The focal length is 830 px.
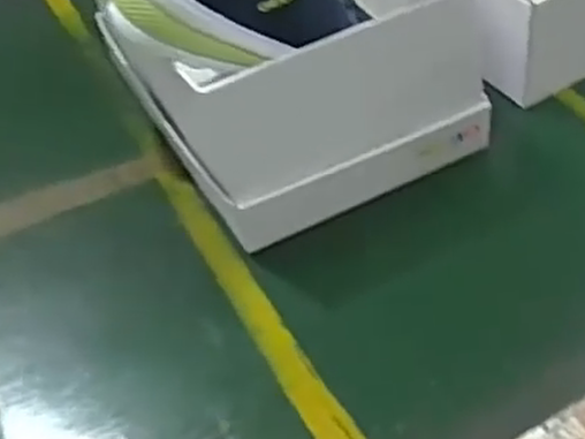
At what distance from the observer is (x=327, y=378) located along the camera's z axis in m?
0.567

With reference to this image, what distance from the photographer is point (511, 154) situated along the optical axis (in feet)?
2.297

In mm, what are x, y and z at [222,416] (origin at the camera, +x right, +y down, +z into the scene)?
(-40, 126, 568)

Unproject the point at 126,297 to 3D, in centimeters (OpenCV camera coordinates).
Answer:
(-11.4, 5.5, 64.9)

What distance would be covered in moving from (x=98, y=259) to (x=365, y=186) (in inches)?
8.18

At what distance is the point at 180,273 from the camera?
2.162 feet

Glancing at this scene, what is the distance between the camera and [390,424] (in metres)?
0.532

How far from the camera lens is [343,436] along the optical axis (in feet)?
1.756

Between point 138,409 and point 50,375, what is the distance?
0.223 ft

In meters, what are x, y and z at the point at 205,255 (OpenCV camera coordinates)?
(-0.061, 0.026, 0.664)

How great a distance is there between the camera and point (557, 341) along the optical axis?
0.581 m

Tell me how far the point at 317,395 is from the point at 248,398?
1.81 inches

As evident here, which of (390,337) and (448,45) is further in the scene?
(448,45)

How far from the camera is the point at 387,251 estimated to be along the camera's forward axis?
0.640m

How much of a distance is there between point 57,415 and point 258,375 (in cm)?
12.5

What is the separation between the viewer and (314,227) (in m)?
0.672

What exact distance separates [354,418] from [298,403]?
40mm

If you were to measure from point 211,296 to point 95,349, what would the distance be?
8.3cm

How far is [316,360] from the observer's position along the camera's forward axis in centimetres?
57.9
